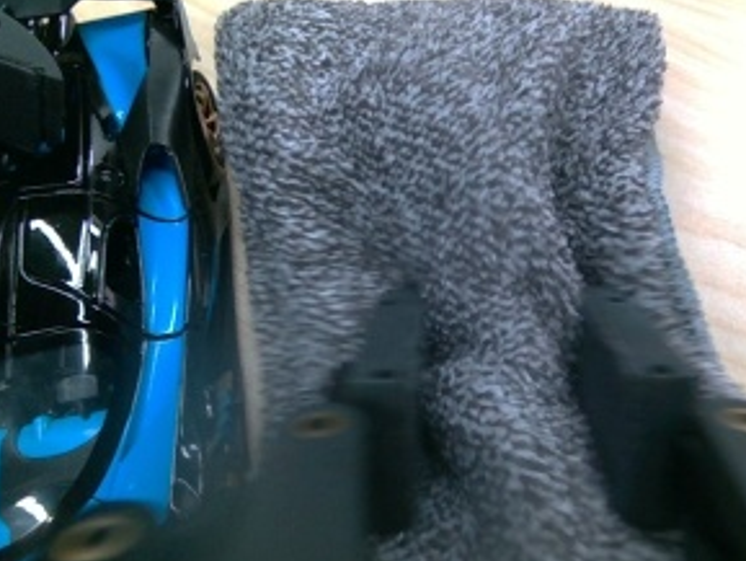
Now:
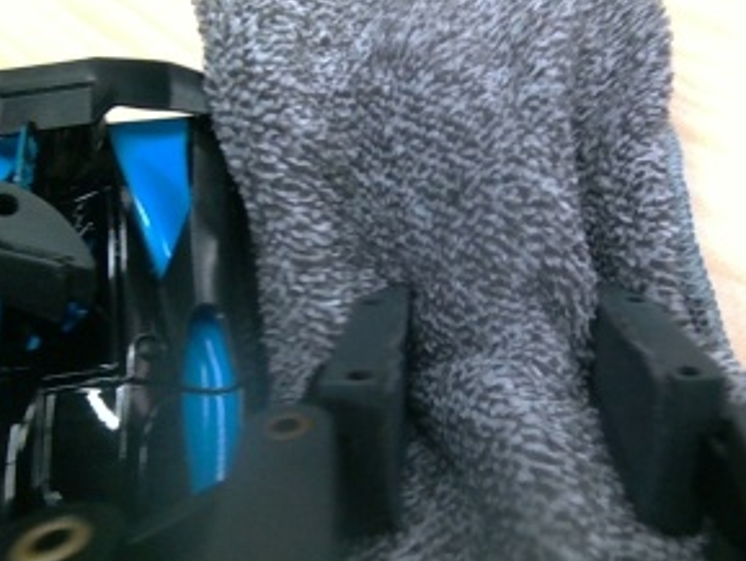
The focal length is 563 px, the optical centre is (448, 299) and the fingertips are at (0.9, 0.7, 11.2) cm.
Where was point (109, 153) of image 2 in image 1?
[79, 46]
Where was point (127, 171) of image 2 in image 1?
[96, 61]
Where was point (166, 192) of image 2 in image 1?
[128, 70]
